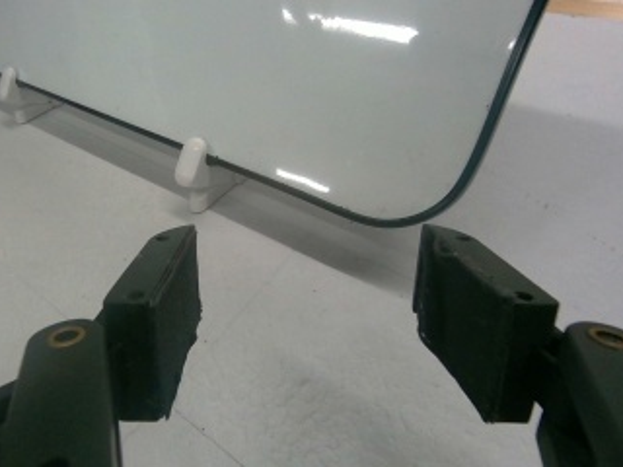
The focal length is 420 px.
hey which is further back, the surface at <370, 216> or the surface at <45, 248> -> The surface at <45, 248> is the farther one.
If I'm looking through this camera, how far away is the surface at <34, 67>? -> It's 24.6 centimetres away.
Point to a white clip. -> <193, 174>
